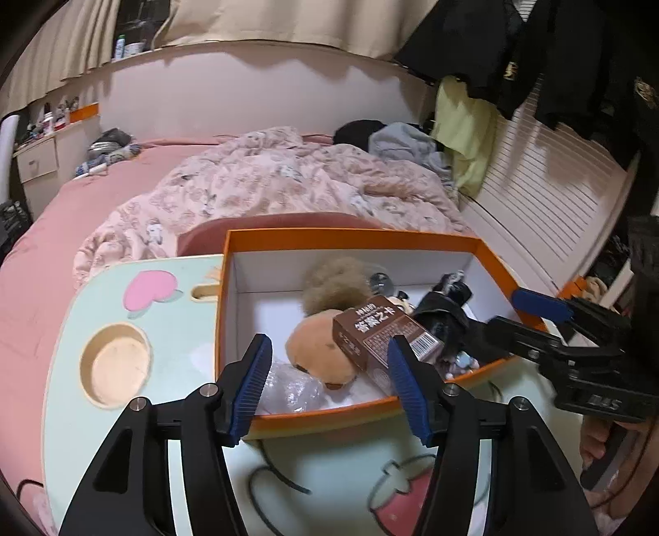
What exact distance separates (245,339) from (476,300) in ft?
0.742

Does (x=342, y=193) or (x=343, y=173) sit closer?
(x=342, y=193)

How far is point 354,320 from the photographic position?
144 millimetres

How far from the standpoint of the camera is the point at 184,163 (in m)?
0.688

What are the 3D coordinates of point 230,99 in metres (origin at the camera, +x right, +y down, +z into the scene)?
(-0.500, -0.905, 0.983)

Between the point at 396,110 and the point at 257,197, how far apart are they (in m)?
1.136

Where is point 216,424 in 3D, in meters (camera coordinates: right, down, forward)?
(-0.033, 0.044, 0.061)

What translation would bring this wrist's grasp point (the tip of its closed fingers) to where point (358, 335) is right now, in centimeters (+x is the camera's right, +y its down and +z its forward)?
(1.7, -0.3, 0.6)

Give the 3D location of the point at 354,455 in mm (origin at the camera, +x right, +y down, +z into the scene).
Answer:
(17, 115, 134)

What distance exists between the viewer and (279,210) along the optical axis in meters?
0.541

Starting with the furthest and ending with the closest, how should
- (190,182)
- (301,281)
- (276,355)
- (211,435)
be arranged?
(190,182)
(301,281)
(276,355)
(211,435)

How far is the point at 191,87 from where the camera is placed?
0.873 metres

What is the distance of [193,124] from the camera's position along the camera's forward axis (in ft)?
3.357

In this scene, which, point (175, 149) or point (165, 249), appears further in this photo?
point (175, 149)

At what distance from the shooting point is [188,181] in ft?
1.875

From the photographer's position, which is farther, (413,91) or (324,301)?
(413,91)

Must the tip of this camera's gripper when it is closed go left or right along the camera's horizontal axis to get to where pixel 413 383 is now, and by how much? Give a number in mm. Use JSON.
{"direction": "right", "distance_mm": 30}

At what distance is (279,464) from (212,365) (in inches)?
3.32

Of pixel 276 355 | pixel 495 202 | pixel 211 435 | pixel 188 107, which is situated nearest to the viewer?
pixel 211 435

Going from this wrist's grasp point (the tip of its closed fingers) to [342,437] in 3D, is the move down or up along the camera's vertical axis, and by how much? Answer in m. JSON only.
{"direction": "down", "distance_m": 0.070}

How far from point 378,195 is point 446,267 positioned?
0.687 m

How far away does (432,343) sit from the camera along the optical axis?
0.429ft

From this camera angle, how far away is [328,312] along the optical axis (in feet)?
0.569

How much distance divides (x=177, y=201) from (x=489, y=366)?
65.8 cm

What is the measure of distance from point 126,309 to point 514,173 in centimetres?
109.9

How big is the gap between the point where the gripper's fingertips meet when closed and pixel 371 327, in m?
0.028

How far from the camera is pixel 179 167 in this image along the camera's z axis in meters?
0.667
